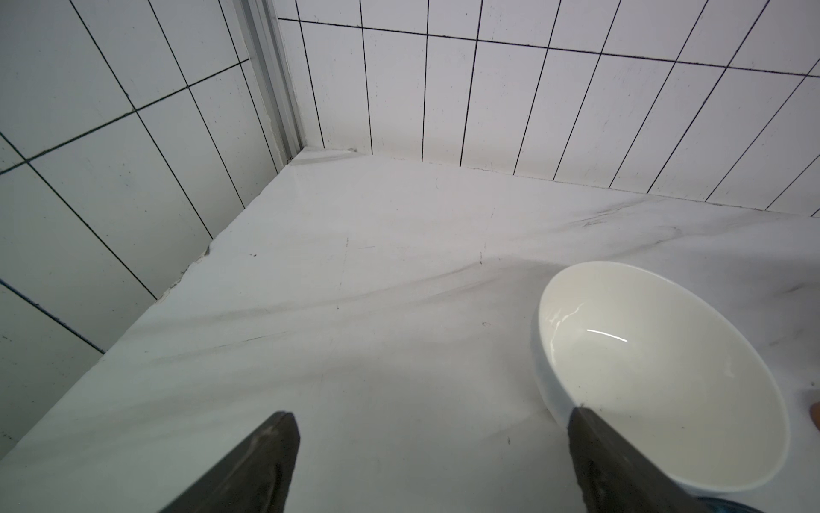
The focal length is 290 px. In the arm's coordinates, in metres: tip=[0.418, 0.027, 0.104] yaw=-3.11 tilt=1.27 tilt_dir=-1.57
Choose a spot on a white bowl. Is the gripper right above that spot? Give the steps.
White bowl: pixel (639, 353)
Spot straight below the gripper: (410, 481)
Offset right in the picture ≈ 0.150 m
Offset up in the picture ≈ 0.062 m
Picture right, in the arm's axes = (cos(yaw), sin(yaw)) = (cos(-3.11), sin(-3.11)) = (-1.000, -0.032)
Picture up, in the arm's axes = (-sin(yaw), cos(yaw)) = (0.032, -1.000)
Move = offset right × picture right + offset up × picture up = 0.150 × (-1.000, -0.032) + 0.062 × (0.032, -1.000) = (-0.148, -0.067) m
Goal = tip + move = (0.418, 0.027) + (-0.148, -0.067) = (0.270, -0.040) m
Distance to move = √((-0.148)² + (-0.067)²) = 0.162 m
Lined up (within 0.02 m)? 0.162 ≥ 0.02, so no
